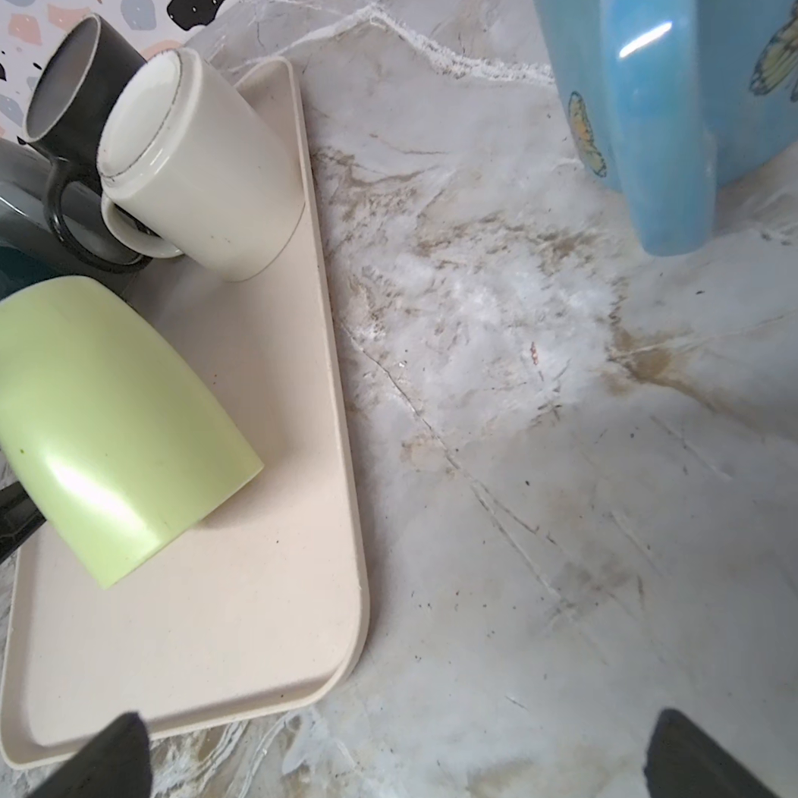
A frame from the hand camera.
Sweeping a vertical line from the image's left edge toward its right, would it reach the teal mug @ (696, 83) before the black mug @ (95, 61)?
no

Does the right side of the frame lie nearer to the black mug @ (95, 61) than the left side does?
no

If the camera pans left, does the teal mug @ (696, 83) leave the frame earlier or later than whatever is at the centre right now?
earlier

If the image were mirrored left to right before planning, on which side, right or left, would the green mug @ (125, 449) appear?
right

